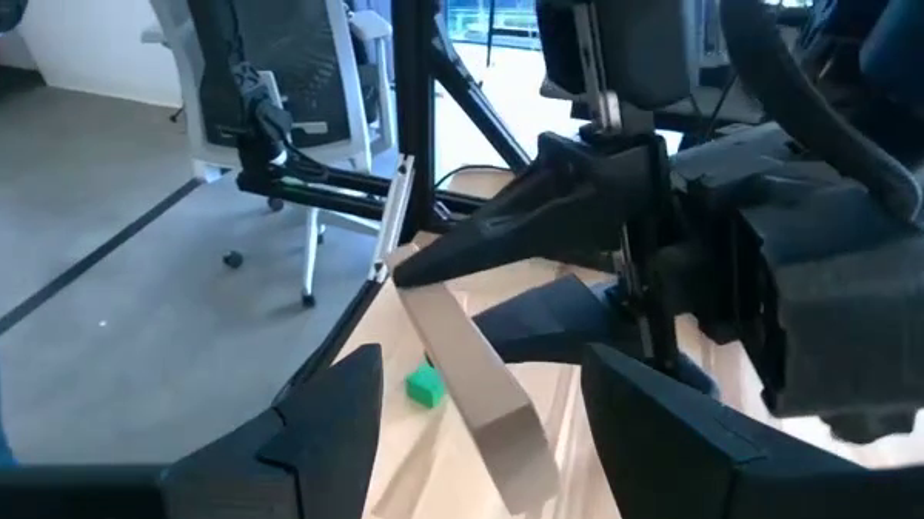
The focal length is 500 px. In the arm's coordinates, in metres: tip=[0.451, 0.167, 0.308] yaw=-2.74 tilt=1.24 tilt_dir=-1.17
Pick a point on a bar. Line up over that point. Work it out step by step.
Bar: at (501, 424)
Spot straight below the gripper: (483, 414)
Offset right in the image ~ 0.004 m
Offset up in the image ~ -0.002 m
Image right, in the arm's axes = (cos(yaw), sin(yaw)) = (cos(-2.74), sin(-2.74)) = (-0.920, -0.391)
Image up, in the arm's axes = (-sin(yaw), cos(yaw)) = (0.391, -0.920)
Move = offset right * image right + offset up * image up = 0.004 * (-0.920, -0.391) + (-0.002) * (0.391, -0.920) = (-0.004, 0.000) m
Goal = tip + move = (0.451, 0.167) + (-0.004, 0.000) = (0.447, 0.167) m
Length of the move = sqrt((-0.004)**2 + 0.000**2) = 0.004 m
Already lined up (within 0.02 m)? 0.004 < 0.02, so yes
